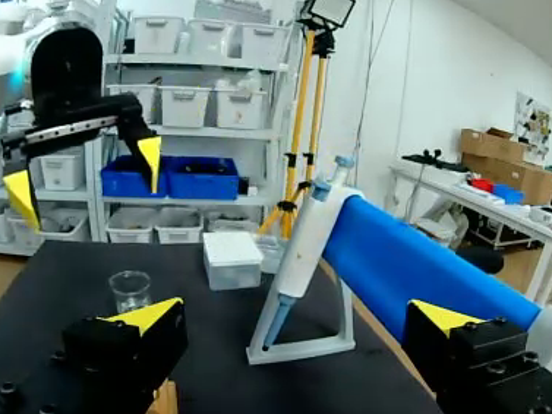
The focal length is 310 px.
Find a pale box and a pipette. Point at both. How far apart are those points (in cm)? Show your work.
Pale box: at (235, 256), depth ≈ 57.2 cm
Pipette: at (299, 240), depth ≈ 28.6 cm
Offset across the image ≈ 14.2 cm
Depth offset = 57.2 - 28.6 = 28.6 cm
Straight-line distance = √(offset across the image² + depth offset²) = √(14.2² + 28.6²) = 31.9 cm
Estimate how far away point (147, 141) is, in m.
0.213
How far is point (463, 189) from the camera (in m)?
1.825
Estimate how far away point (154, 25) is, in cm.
143.2
